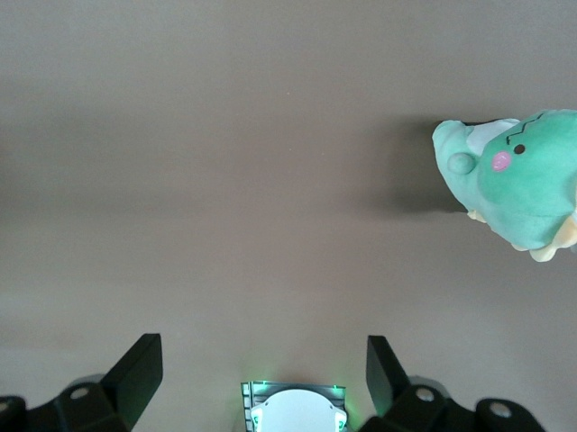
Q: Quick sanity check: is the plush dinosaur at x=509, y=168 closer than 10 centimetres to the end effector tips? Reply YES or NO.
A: NO
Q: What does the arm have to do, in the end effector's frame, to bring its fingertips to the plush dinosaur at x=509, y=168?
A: 20.0 centimetres right, 8.5 centimetres up and 14.2 centimetres forward
